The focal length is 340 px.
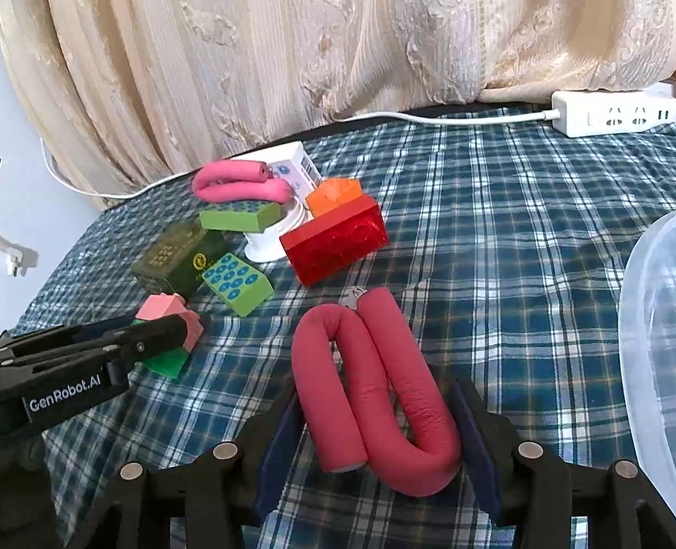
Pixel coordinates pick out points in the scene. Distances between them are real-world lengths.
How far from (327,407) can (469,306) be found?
0.10m

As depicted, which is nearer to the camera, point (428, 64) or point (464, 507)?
point (464, 507)

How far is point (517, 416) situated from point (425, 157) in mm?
254

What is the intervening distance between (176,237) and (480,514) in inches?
11.41

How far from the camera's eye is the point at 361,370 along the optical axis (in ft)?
0.37

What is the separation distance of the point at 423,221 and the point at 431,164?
9.1 cm

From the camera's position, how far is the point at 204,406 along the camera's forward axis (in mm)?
171

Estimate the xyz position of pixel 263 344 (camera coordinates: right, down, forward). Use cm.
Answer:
(-4.3, 4.0, 19.1)

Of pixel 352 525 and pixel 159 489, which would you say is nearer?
pixel 159 489

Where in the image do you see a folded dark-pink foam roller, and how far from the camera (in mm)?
(379, 377), 110 mm

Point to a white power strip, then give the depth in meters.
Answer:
(618, 114), 0.234 meters

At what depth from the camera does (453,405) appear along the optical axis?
0.10 m

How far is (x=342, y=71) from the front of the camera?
39.4cm

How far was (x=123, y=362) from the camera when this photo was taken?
109 mm

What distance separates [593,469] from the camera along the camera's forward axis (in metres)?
0.06

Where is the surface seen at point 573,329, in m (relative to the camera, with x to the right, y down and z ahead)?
(0.109, 0.025, 0.129)

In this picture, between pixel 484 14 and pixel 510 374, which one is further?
pixel 484 14

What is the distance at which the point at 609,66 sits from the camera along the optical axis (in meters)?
0.20

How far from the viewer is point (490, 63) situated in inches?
11.77
